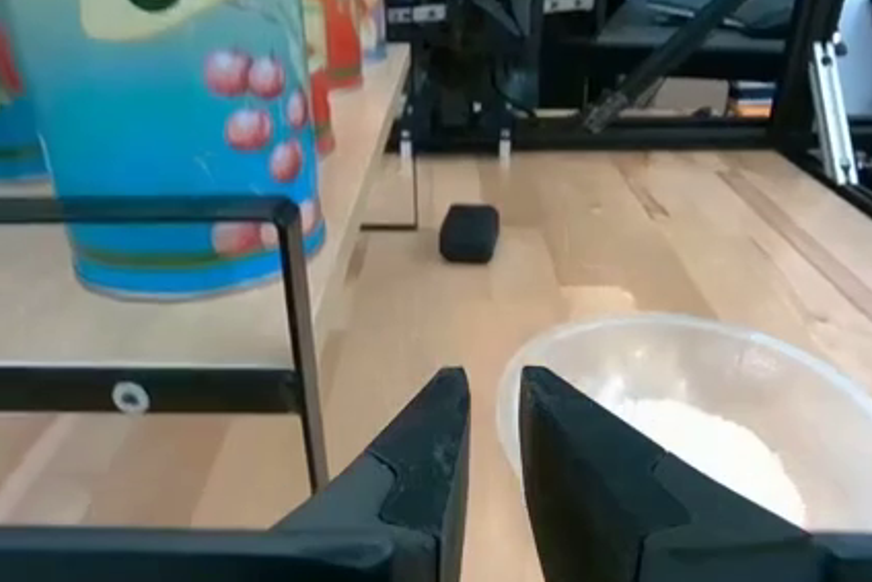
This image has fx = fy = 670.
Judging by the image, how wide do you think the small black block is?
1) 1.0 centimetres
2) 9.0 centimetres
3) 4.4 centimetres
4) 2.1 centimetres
3
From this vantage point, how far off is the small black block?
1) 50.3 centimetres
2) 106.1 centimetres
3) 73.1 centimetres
1
